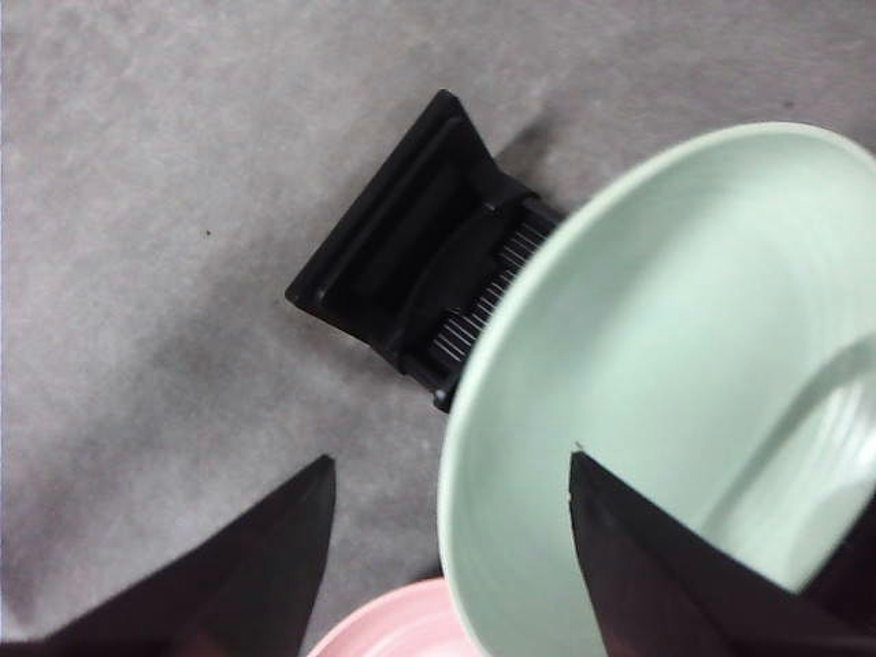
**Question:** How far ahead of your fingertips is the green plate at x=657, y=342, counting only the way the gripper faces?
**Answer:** Estimated 3.4 inches.

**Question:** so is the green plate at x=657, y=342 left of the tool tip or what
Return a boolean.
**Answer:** false

